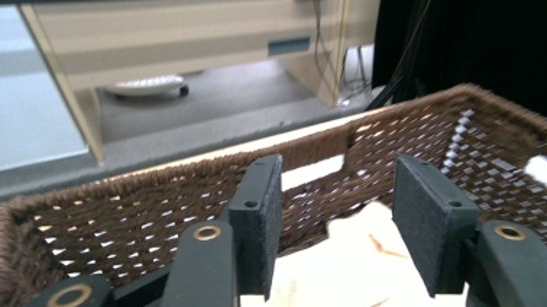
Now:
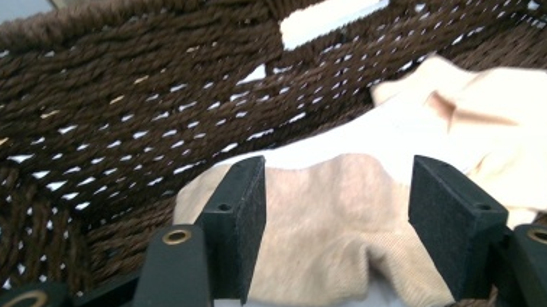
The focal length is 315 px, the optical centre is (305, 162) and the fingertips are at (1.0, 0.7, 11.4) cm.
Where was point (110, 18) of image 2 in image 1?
[162, 179]
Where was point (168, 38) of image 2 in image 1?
[191, 190]
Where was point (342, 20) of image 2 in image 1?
[307, 179]
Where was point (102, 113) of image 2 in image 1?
[134, 234]
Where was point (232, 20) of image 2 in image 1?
[234, 181]
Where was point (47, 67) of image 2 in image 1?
[113, 206]
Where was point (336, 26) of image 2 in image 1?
[302, 182]
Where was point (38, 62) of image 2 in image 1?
[109, 203]
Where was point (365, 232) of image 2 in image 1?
out of view
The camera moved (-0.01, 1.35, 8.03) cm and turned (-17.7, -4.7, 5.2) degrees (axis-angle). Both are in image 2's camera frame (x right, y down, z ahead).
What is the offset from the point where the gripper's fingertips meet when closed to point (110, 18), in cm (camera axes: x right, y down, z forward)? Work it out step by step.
Same point in image 1: (162, 179)
Lens distortion: small
Without the rotation = (162, 179) rotated by (17.7, 4.7, -5.2) degrees = (187, 93)
Disparity in x = 187 - 110 = 77 px
Pixels from centre = 187 - 305 = -118 px
Depth = (focal length * move right - pixels from centre * move ahead) / disparity = (315 * (-0.01) - (-118) * 8.03) / 77 = (-3.15 - (-947.54)) / 77 = 944.39 / 77 = 12.3 cm
Right of the camera = (x - centre x) * depth / focal length = (110 - 305) * 12.3 / 315 = -7.6 cm
Down from the camera = (y - centre y) * depth / focal length = (18 - 162) * 12.3 / 315 = -5.6 cm
Offset = (right, down, depth) - fingertips = (-7.6, -5.6, 12.3) - (1.0, 0.7, 11.4) = (-8.6, -6.3, 0.9) cm
Between the fingers? no
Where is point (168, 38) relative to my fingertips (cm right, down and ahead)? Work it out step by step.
Same point in image 1: (191, 190)
Lens distortion: small
Without the rotation = (191, 190) rotated by (17.7, 4.7, -5.2) degrees = (217, 101)
Disparity in y = 101 - 38 = 63 px
Pixels from centre = 101 - 162 = -61 px
Depth = (focal length * move down - pixels from centre * move ahead) / disparity = (315 * 1.35 - (-61) * 8.03) / 63 = (425.25 - (-489.83)) / 63 = 915.08 / 63 = 14.5 cm
Right of the camera = (x - centre x) * depth / focal length = (168 - 305) * 14.5 / 315 = -6.3 cm
Down from the camera = (y - centre y) * depth / focal length = (38 - 162) * 14.5 / 315 = -5.7 cm
Offset = (right, down, depth) - fingertips = (-6.3, -5.7, 14.5) - (1.0, 0.7, 11.4) = (-7.3, -6.4, 3.1) cm
Between the fingers? no
